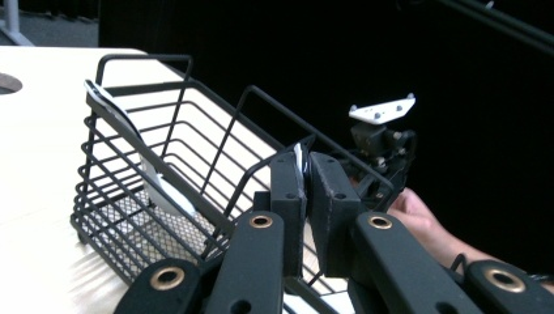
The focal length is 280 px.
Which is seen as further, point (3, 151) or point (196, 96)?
point (196, 96)

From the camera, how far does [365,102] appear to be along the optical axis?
1.130m

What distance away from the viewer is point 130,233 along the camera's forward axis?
23.1 centimetres

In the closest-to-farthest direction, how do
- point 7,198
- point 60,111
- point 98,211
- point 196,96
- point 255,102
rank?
point 98,211, point 7,198, point 60,111, point 196,96, point 255,102

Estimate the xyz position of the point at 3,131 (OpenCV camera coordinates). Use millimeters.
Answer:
(-251, -24, 259)

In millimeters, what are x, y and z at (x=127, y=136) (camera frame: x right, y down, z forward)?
(-69, -10, 131)

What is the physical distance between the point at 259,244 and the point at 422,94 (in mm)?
1115

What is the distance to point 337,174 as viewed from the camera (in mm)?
92

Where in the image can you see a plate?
[299,156]

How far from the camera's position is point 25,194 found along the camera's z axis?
22.1 centimetres

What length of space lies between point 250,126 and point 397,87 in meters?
1.002

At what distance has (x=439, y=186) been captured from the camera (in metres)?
1.078

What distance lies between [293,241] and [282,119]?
1.279 metres

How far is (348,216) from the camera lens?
0.254ft

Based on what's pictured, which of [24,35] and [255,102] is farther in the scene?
[24,35]

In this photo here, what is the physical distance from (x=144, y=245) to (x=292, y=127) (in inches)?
44.67

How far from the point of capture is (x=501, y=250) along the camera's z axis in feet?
3.393

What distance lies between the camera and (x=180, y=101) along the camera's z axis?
20.4cm
